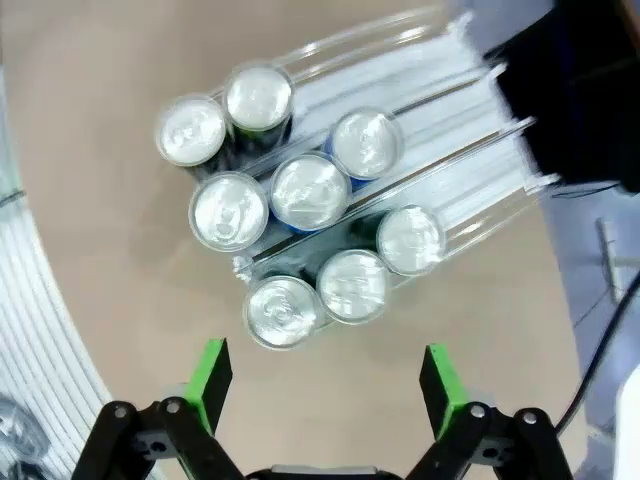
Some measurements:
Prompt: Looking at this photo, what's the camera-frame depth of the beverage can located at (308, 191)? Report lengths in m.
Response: About 0.234 meters from the camera.

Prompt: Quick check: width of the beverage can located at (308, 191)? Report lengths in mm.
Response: It measures about 56 millimeters.

